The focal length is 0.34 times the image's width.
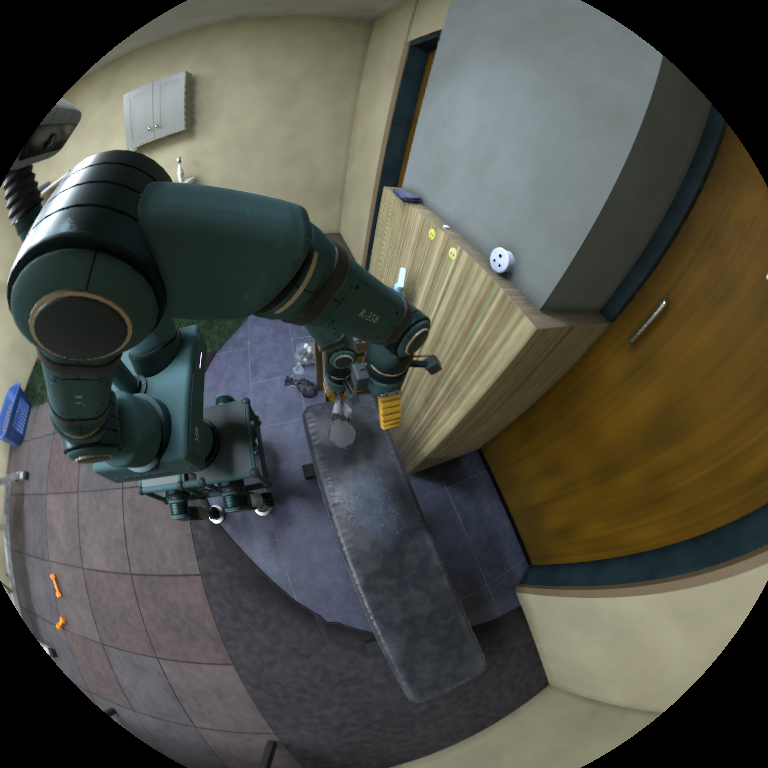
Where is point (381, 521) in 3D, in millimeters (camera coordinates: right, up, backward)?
(-8, -435, -744)

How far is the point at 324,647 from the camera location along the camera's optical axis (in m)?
0.71

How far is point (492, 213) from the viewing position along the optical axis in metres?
0.52

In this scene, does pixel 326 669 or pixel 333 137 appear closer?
pixel 326 669

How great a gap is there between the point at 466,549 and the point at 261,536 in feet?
3.32

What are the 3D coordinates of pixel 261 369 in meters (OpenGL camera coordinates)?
(-0.760, 0.090, -1.491)

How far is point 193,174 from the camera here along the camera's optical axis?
4.684 feet

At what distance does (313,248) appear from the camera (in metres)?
0.14

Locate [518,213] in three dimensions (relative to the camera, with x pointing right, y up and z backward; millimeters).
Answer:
(304, 386, -445)

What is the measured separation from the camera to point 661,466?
17.65 inches

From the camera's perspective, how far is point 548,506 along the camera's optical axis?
37.21 inches

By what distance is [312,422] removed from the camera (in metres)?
0.90

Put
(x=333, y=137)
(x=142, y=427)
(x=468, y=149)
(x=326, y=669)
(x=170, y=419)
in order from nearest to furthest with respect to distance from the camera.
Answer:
(x=142, y=427) → (x=170, y=419) → (x=468, y=149) → (x=326, y=669) → (x=333, y=137)

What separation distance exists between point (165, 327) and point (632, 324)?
1.28 metres

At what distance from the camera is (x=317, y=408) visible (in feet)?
3.06

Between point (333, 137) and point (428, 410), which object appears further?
point (333, 137)

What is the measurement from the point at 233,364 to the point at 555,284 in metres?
1.68

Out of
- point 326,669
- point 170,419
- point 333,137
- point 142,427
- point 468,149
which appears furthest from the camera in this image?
point 333,137

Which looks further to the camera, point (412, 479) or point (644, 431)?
point (412, 479)

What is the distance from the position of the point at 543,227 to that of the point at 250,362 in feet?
5.34

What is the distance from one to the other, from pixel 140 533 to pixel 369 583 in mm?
1268

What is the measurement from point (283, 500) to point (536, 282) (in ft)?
4.25

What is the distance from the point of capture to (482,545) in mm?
1115
